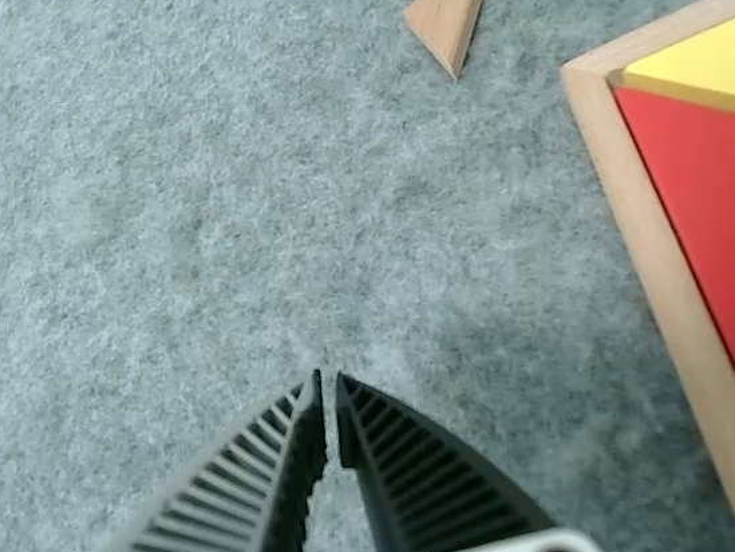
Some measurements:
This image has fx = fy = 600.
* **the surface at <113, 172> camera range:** 27.0 cm.
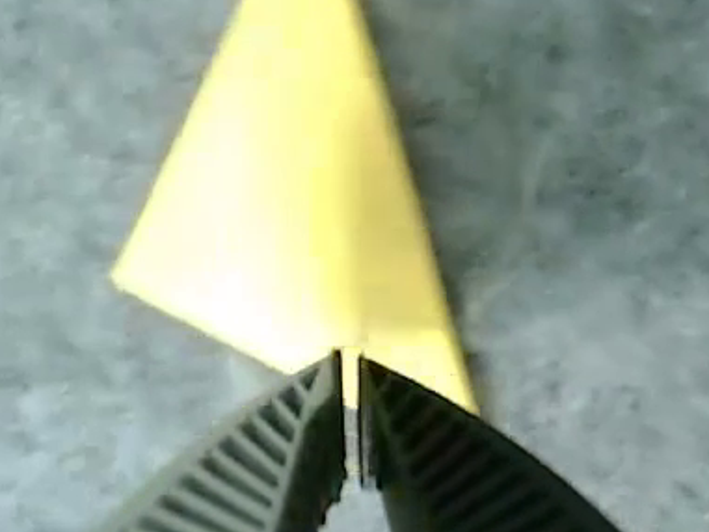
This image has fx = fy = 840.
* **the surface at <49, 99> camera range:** 14.7 cm.
